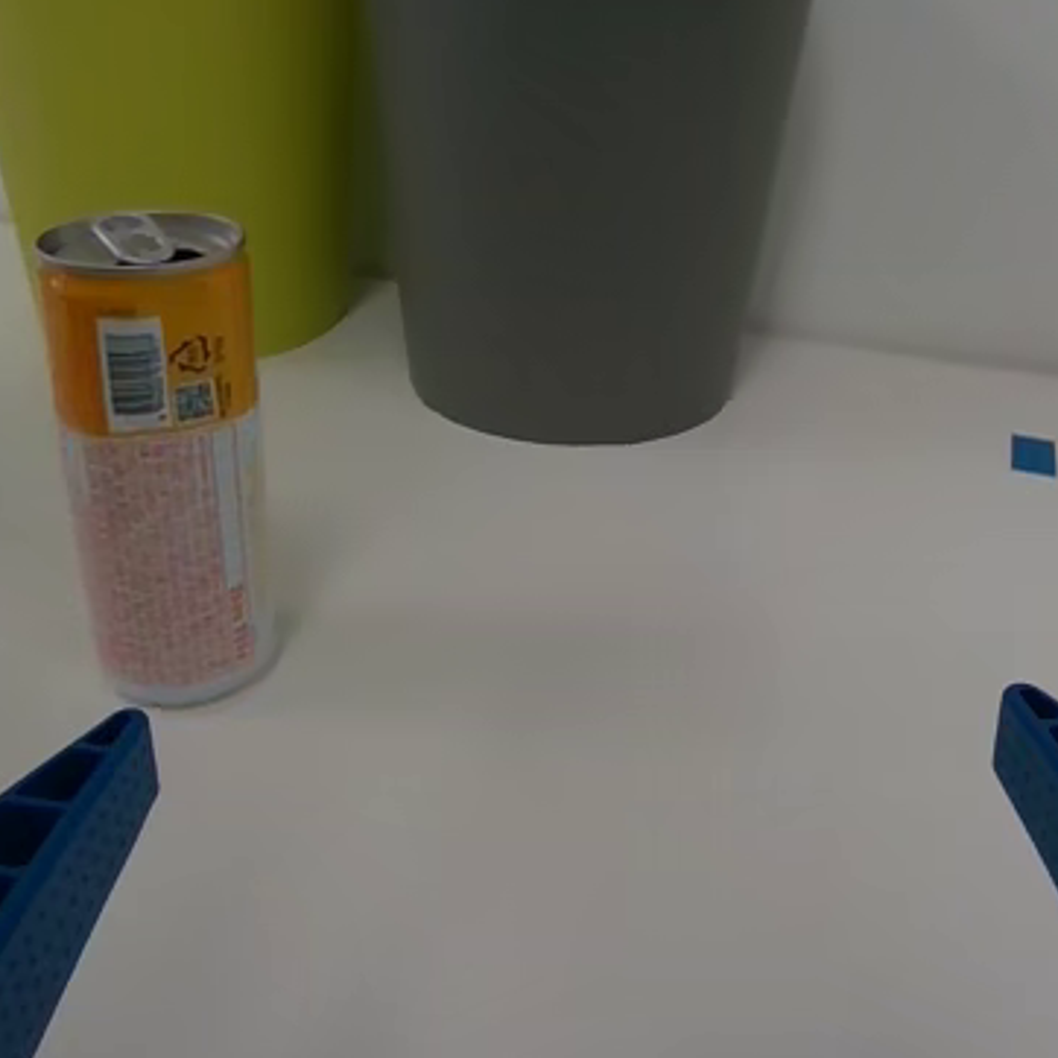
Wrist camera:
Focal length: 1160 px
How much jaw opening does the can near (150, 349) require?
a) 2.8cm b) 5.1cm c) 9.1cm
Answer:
b) 5.1cm
